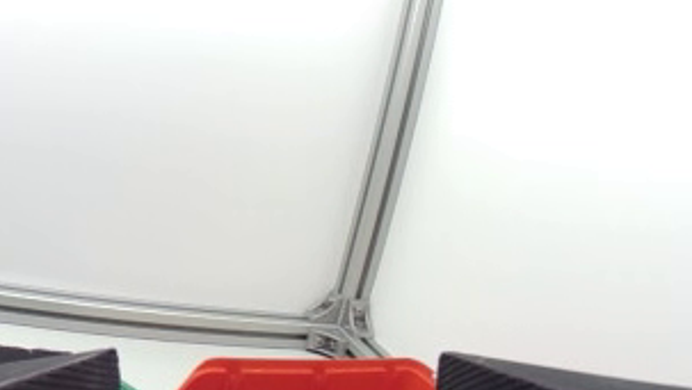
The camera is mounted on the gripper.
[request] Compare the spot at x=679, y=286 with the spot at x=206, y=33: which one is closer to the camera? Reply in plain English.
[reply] The nearer one is the spot at x=679, y=286.
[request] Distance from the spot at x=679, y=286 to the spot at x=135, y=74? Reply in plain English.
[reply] Straight line: 0.60 m.
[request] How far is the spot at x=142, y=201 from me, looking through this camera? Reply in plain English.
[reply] That's 0.60 m.
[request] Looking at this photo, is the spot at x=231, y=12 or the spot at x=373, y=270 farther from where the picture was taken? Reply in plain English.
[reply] The spot at x=373, y=270 is the more distant one.
